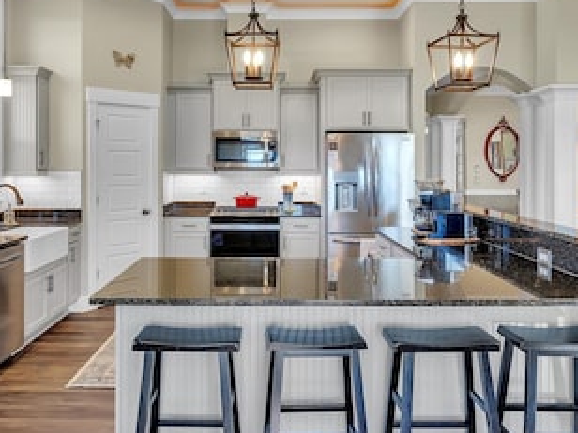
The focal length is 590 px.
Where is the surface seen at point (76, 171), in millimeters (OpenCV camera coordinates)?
(-1973, -421, 5388)

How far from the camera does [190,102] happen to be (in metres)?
6.32

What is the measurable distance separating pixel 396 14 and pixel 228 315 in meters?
4.82

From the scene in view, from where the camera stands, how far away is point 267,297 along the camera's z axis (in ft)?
7.70

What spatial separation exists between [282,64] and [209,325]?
4.35m

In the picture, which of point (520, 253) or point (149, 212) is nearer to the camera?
point (520, 253)

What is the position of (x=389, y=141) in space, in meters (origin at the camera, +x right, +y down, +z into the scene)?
(0.98, -0.75, 5.89)

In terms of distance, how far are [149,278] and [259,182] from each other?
3998 millimetres

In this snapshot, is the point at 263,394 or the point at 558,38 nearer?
the point at 263,394

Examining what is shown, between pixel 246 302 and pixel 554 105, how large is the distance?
4550mm

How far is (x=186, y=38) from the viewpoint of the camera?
6475 millimetres

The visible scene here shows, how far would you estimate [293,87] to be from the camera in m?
6.23

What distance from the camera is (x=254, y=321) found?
2.71 meters

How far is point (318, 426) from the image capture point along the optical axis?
279cm

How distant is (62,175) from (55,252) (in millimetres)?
945

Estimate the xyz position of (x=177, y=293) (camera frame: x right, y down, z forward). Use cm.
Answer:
(-45, 30, 240)

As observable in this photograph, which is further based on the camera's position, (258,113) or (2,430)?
(258,113)

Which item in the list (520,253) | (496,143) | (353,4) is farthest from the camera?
(496,143)

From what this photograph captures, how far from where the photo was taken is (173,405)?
2737 mm

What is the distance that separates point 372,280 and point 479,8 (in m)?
4.28

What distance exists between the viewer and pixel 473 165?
31.5 ft

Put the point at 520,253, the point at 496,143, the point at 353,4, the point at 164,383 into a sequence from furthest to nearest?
the point at 496,143, the point at 353,4, the point at 520,253, the point at 164,383

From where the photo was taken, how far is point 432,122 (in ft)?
30.6
